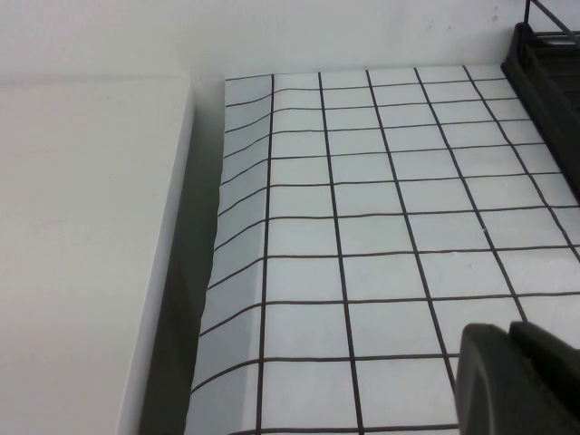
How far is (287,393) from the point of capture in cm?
32.0

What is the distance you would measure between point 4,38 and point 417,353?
46.3cm

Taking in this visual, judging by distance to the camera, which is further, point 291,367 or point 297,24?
point 297,24

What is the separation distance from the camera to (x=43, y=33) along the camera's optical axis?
51.9 cm

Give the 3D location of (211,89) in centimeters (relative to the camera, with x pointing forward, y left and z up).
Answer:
(57.6, 8.4, 13.9)

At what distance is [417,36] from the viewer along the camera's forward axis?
0.586 meters

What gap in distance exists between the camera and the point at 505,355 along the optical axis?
97mm

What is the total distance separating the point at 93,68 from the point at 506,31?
43.2 cm

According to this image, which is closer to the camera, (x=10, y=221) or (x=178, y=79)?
(x=10, y=221)

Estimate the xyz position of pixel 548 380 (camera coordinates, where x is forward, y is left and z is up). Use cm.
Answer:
(9.3, -4.3, -2.6)

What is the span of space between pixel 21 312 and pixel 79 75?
0.978 feet

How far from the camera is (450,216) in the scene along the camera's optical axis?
0.434 meters

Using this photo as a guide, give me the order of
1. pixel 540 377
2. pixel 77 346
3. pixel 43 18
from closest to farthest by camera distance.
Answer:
pixel 540 377
pixel 77 346
pixel 43 18

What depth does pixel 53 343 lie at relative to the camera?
0.312m

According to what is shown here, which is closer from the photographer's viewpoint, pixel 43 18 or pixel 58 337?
pixel 58 337

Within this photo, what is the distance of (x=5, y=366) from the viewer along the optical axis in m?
0.301

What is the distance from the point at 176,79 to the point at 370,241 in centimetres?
28.1

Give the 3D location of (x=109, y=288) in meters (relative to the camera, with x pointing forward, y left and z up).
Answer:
(0.342, 0.113, -0.041)

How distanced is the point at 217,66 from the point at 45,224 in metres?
0.254

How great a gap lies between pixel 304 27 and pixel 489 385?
1.681 feet

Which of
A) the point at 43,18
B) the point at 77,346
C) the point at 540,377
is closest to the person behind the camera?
the point at 540,377

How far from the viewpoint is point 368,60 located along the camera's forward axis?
590 mm

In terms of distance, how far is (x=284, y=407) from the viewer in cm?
31.4
